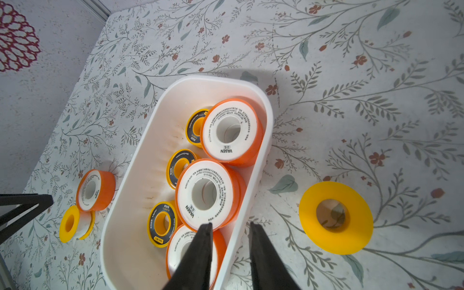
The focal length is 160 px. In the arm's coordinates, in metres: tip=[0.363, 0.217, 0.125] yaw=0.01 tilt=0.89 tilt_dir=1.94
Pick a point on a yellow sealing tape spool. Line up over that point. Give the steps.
Yellow sealing tape spool: pixel (345, 240)
Where the gripper would land: (268, 220)
Error right in the picture ≈ 0.072 m
Error up in the picture ≈ -0.011 m
Picture right, in the arm's axes = (cos(yaw), sin(yaw)) = (cos(0.01), sin(0.01)) = (1.000, 0.010)
Picture up, in the arm's axes = (-sin(yaw), cos(yaw)) = (-0.010, 1.000)
Move = error right × picture right + error up × picture up = 0.072 × (1.000, 0.010) + (-0.011) × (-0.010, 1.000) = (0.072, -0.010) m
Target = tip + move = (0.363, 0.217) + (0.072, -0.010) = (0.435, 0.207) m
Length of the move = √(0.072² + (-0.010)²) = 0.073 m
Lined up already (within 0.02 m)? 0.073 ≥ 0.02, so no
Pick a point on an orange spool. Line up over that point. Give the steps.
Orange spool: pixel (97, 184)
Where the gripper would land: (268, 220)
Error right in the picture ≈ -0.303 m
Error up in the picture ≈ 0.046 m
Picture right, in the arm's axes = (cos(yaw), sin(yaw)) = (cos(0.01), sin(0.01)) = (1.000, 0.010)
Picture up, in the arm's axes = (-sin(yaw), cos(yaw)) = (-0.010, 1.000)
Move = error right × picture right + error up × picture up = -0.303 × (1.000, 0.010) + 0.046 × (-0.010, 1.000) = (-0.303, 0.043) m
Target = tip + move = (0.363, 0.217) + (-0.303, 0.043) = (0.060, 0.260) m
Length of the move = √((-0.303)² + 0.043²) = 0.306 m
Lined up already (within 0.02 m)? 0.306 ≥ 0.02, so no
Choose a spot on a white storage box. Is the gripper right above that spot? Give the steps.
White storage box: pixel (133, 260)
Where the gripper would land: (268, 220)
Error right in the picture ≈ -0.164 m
Error up in the picture ≈ -0.046 m
Picture right, in the arm's axes = (cos(yaw), sin(yaw)) = (cos(0.01), sin(0.01)) = (1.000, 0.010)
Picture up, in the arm's axes = (-sin(yaw), cos(yaw)) = (-0.010, 1.000)
Move = error right × picture right + error up × picture up = -0.164 × (1.000, 0.010) + (-0.046) × (-0.010, 1.000) = (-0.164, -0.048) m
Target = tip + move = (0.363, 0.217) + (-0.164, -0.048) = (0.199, 0.169) m
Length of the move = √((-0.164)² + (-0.048)²) = 0.171 m
Lined up (within 0.02 m)? 0.171 ≥ 0.02, so no
